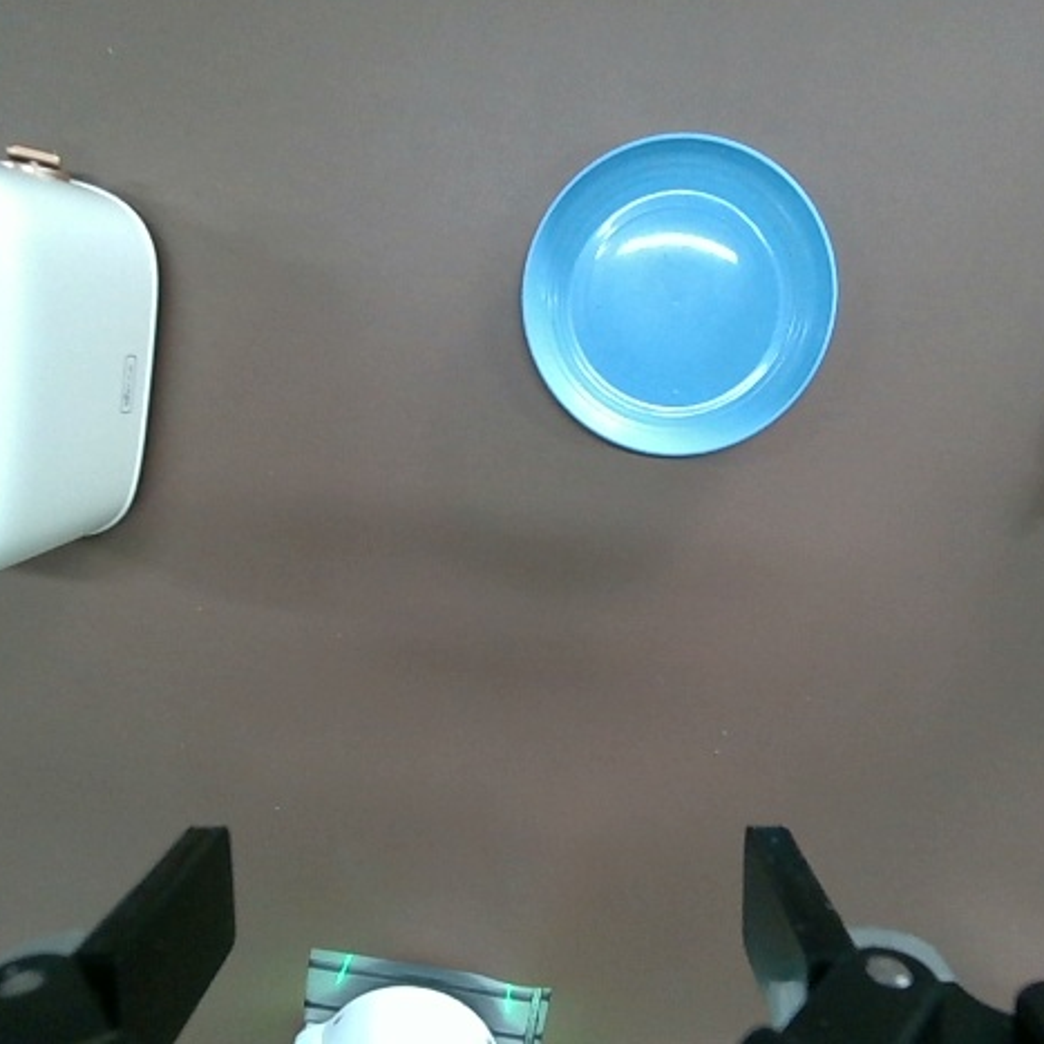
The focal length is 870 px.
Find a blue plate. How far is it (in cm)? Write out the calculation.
Location: (680, 273)
Edges: (680, 135), (680, 454)
Span in the image = 454 − 135 = 319 px
Real span ≈ 19.9 cm
Distance from the camera = focal length × real span ÷ span in the image = 870 × 19.9 ÷ 319 = 54.3 cm
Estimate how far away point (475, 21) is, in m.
0.540
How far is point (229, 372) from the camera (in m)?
0.592
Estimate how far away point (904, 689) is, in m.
0.630
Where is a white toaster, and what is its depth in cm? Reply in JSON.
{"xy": [5, 273], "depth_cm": 42.7}
